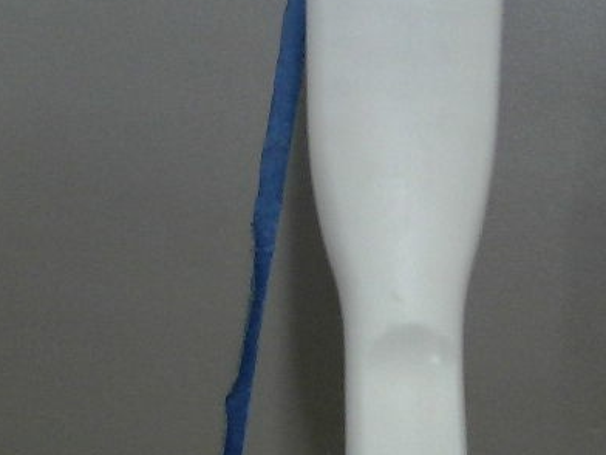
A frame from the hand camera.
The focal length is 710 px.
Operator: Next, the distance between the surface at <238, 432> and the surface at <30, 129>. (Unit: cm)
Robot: 14.1 centimetres.
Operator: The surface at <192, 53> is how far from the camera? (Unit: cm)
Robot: 27.1 centimetres.
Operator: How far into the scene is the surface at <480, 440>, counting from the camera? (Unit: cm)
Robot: 24.4 centimetres.
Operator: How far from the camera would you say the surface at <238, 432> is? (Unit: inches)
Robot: 10.3 inches.
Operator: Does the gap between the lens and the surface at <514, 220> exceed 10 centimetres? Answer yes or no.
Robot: Yes.
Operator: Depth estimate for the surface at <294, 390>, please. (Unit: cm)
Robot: 25.8 centimetres.
